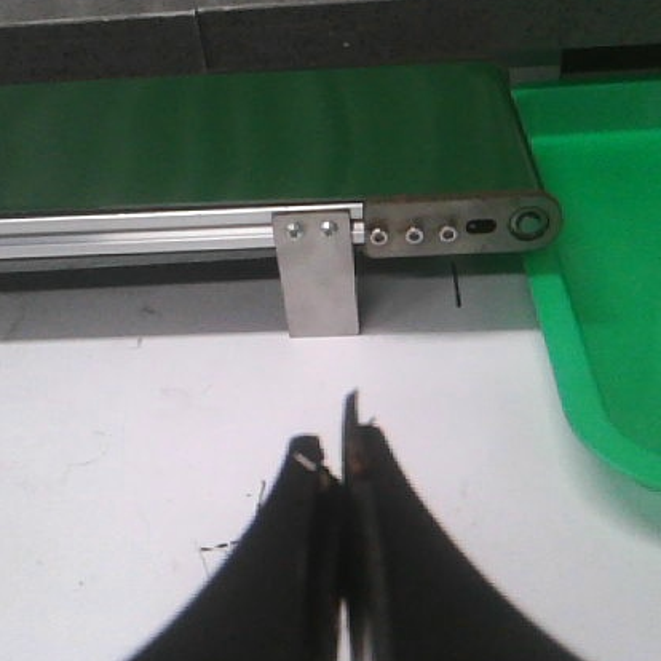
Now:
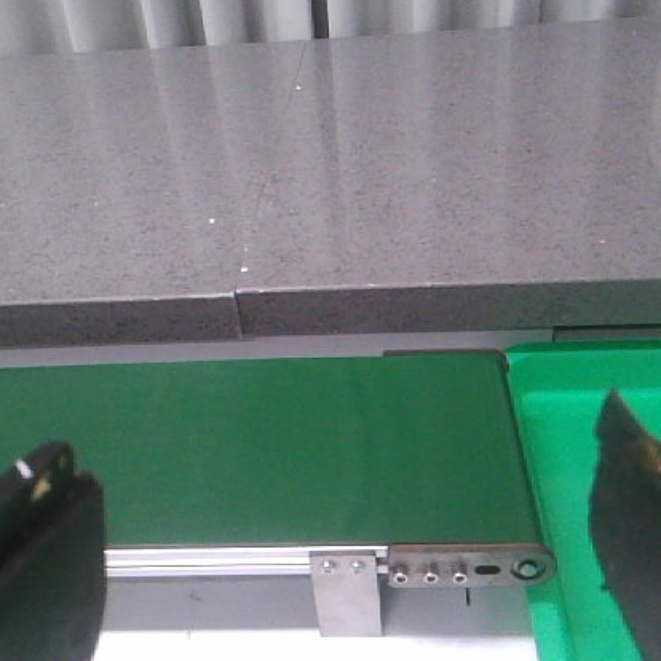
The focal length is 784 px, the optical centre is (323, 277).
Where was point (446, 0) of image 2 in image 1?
out of view
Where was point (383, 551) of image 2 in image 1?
[359, 209]
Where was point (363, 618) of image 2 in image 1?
[337, 307]
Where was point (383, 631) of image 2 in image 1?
[362, 329]
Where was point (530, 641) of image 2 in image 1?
[530, 332]
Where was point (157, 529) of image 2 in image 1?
[93, 199]
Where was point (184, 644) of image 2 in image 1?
[131, 347]
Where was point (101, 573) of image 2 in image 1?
on the gripper
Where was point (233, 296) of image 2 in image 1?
[195, 15]
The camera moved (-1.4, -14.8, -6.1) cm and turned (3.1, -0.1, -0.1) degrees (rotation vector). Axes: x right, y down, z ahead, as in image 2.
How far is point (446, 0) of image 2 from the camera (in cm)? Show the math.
Match in image 1: out of view, so can't triangulate
Estimated depth ≈ 106.9 cm
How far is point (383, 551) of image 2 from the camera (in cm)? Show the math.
Match in image 1: (359, 209)
Lens distortion: small
Corrected for the turn = (359, 209) rotated by (-3.1, 0.1, 0.1) degrees = (360, 252)
Disparity in y = 252 − 551 = -299 px
Pixels from centre = 252 − 277 = -25 px
Depth = (focal length × move down − pixels from centre × move ahead) ÷ disparity = (784 × (-14.8) − (-25) × (-6.1)) ÷ (-299) = (-11603.2 − 152.5) ÷ (-299) = -11755.7 ÷ (-299) = 39.3 cm
